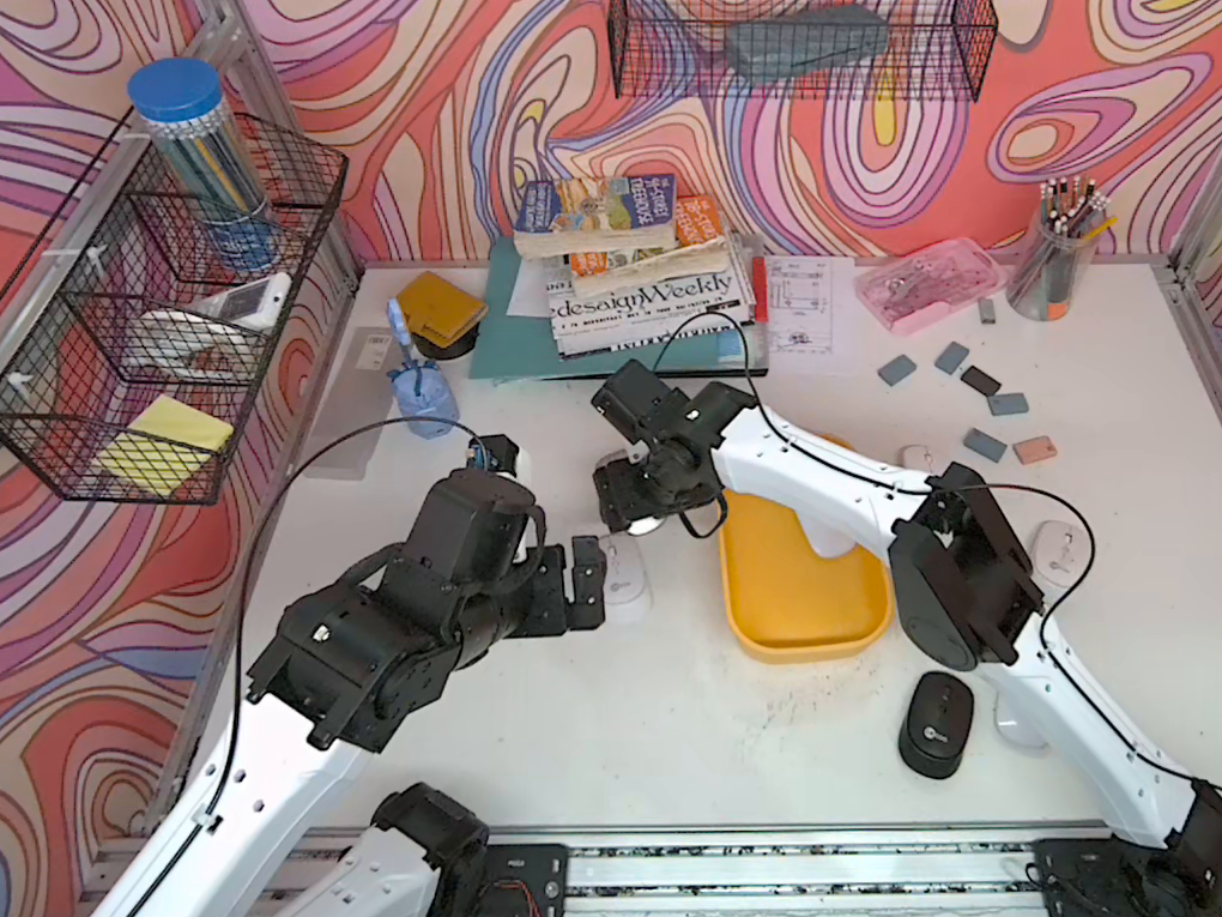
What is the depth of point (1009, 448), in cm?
103.6
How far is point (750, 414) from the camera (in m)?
0.73
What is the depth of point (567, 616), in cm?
63.4
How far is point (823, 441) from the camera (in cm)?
68.9
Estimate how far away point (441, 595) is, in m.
0.52
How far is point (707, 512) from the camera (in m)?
0.98
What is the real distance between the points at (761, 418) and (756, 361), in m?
0.38
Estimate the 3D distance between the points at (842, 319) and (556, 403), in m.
0.39
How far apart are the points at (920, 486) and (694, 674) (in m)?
0.38
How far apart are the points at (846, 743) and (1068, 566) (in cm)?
29.8
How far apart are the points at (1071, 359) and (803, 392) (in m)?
0.35
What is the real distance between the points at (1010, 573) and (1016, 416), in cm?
45.4
